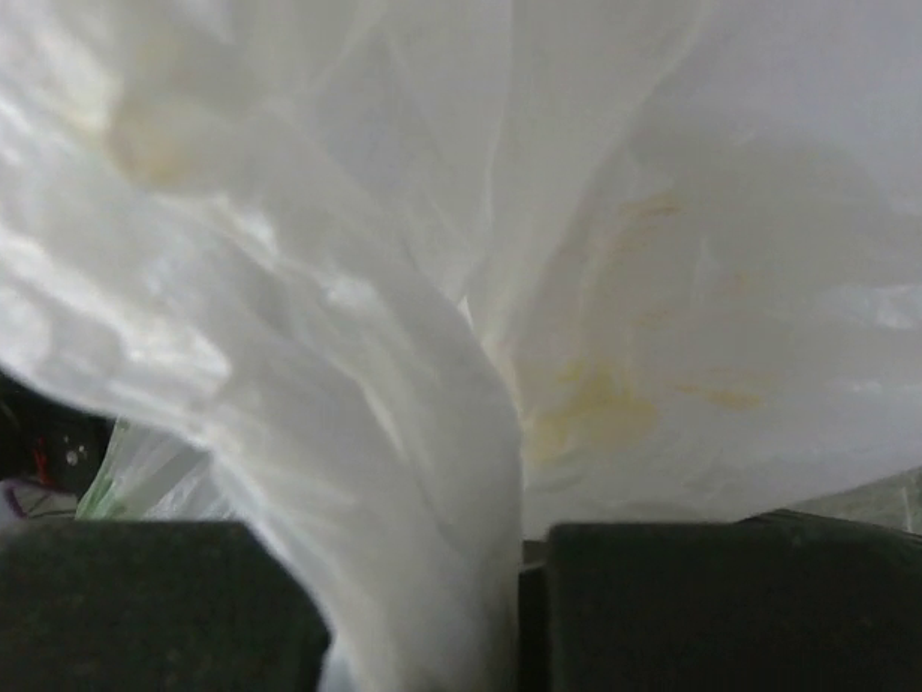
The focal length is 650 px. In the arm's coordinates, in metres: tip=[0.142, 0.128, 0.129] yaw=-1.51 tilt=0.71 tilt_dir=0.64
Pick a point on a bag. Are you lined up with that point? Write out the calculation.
Bag: at (656, 246)
Where the gripper would land if lowered straight down: (665, 303)
Error right in the picture ~ -0.006 m
Error up in the picture ~ 0.020 m
Picture right, in the arm's axes = (cos(yaw), sin(yaw)) = (cos(-1.51), sin(-1.51)) = (0.061, -0.998)
Picture up, in the arm's axes = (-sin(yaw), cos(yaw)) = (0.998, 0.061)
Move = error right * picture right + error up * picture up = -0.006 * (0.061, -0.998) + 0.020 * (0.998, 0.061) = (0.020, 0.007) m
Goal = tip + move = (0.142, 0.128) + (0.020, 0.007) = (0.162, 0.135) m
Length of the move = sqrt(0.020**2 + 0.007**2) = 0.021 m
Lined up (within 0.02 m)? 0.021 >= 0.02, so no
